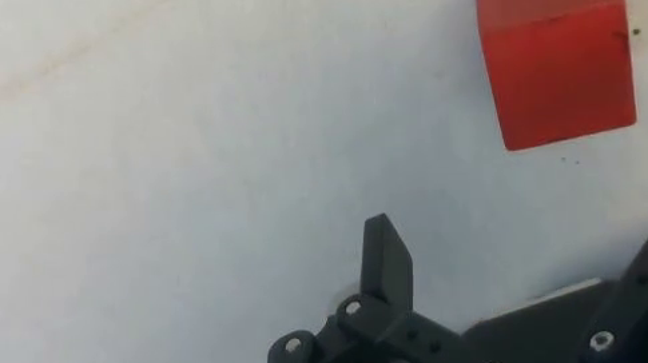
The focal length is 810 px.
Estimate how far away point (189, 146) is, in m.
0.354
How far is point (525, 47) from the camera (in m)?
0.259
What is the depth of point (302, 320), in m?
0.430
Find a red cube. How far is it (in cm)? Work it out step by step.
Position in the image: (553, 28)
Edges: (486, 61), (627, 30)
Apparent size = sqrt((627 - 486)^2 + (61 - 30)^2) = 144 px
Physical size ≈ 4.5 cm
Depth = focal length * physical size / apparent size = 810 * 4.5 / 144 = 25.3 cm
